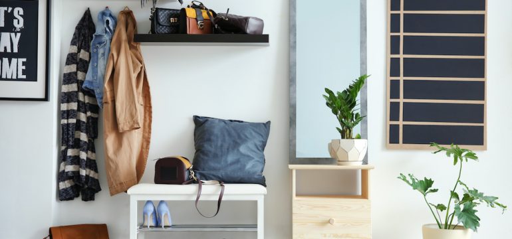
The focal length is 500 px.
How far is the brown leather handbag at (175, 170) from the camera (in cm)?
282.6
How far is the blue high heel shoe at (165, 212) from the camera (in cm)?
286.5
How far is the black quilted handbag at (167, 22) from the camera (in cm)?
302.9
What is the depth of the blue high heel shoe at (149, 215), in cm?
284.8
